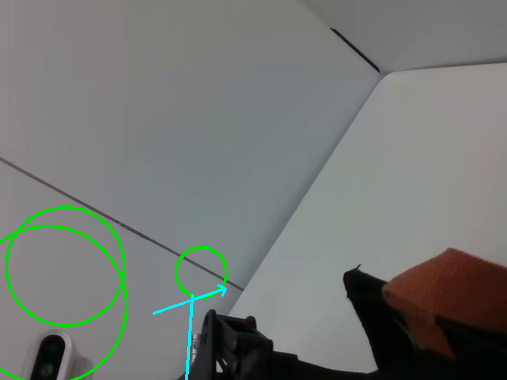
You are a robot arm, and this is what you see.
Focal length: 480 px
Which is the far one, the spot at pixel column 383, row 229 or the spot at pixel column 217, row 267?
the spot at pixel column 217, row 267
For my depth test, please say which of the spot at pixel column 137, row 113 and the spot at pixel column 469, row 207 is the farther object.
the spot at pixel column 137, row 113
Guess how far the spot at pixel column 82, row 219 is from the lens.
65.8 cm
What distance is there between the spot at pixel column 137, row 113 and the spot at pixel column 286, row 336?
35.5 cm
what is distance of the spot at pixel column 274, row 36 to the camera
70.2 cm
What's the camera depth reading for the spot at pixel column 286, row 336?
60.9 cm
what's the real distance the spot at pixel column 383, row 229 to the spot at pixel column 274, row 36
33.2 cm
